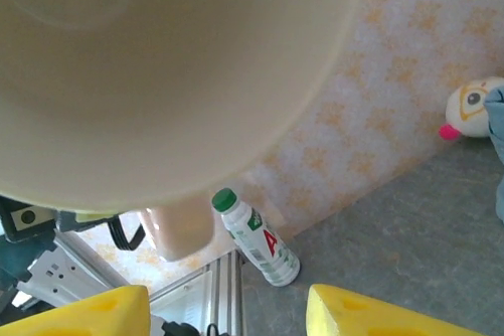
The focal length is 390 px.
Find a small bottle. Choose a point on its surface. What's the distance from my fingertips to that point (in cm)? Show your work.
Where the fingertips would meet: pixel (228, 302), depth ~ 9.3 cm
Small bottle: pixel (262, 245), depth ~ 64.8 cm
Forward = object depth - fingertip depth = 64.8 - 9.3 = 55.5 cm
Right of the fingertips ~ 5.7 cm
Down from the fingertips ~ 11.5 cm
Distance = sqrt(forward**2 + right**2 + down**2) = sqrt(55.5**2 + 5.7**2 + 11.5**2) = 57.0 cm
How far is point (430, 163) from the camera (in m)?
0.698
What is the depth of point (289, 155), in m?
0.764
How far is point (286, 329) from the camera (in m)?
0.610
